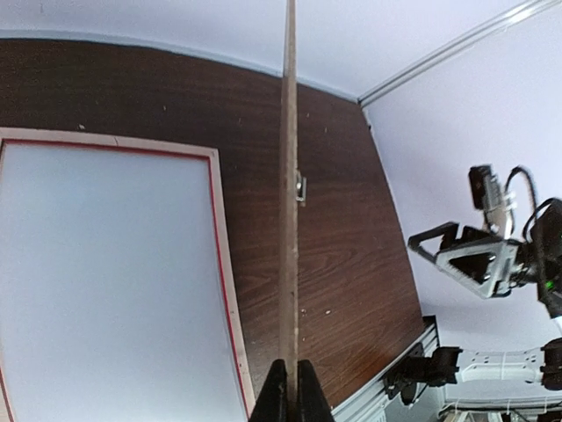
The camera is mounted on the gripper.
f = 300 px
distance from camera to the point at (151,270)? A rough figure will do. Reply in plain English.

I'd say 35 centimetres.

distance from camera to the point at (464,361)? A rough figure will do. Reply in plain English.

I'd say 50 centimetres.

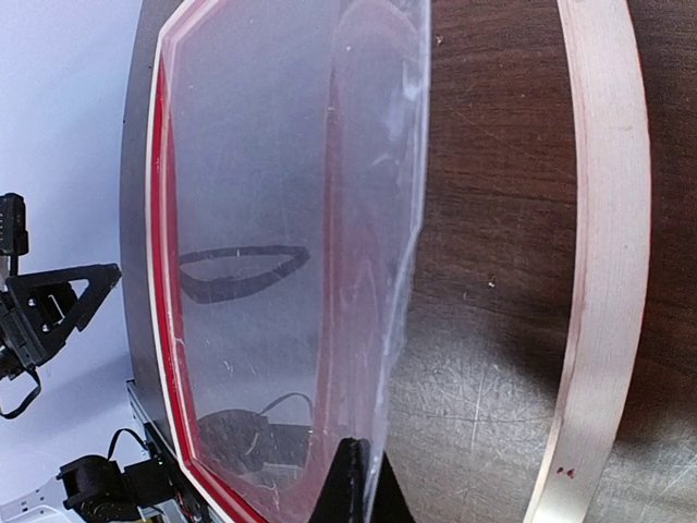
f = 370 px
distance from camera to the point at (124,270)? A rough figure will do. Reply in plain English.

I'd say 45 centimetres.

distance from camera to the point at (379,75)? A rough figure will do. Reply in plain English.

I'd say 13 centimetres.

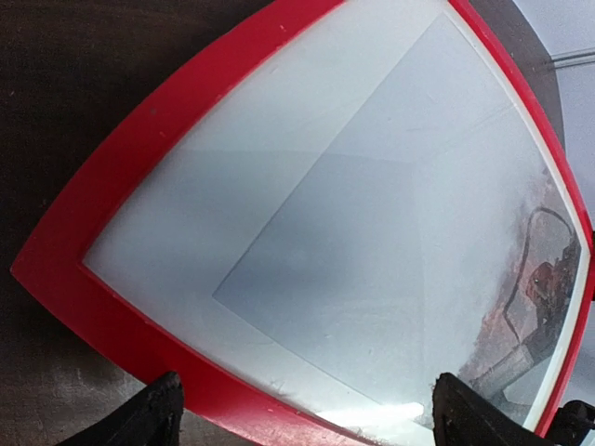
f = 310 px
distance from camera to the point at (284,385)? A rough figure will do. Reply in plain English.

I'd say 13 centimetres.

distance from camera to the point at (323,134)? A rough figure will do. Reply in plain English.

I'd say 14 centimetres.

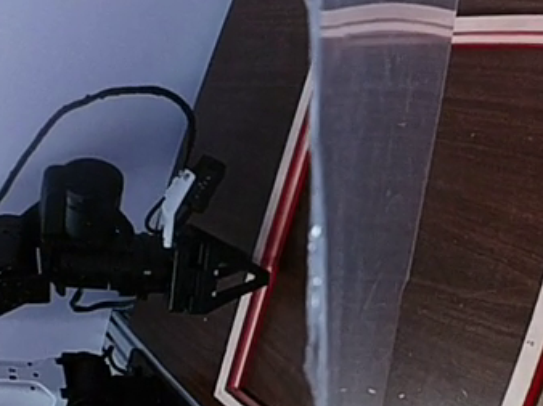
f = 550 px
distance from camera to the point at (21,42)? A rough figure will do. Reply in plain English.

I'd say 71 centimetres.

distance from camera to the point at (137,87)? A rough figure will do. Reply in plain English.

I'd say 83 centimetres.

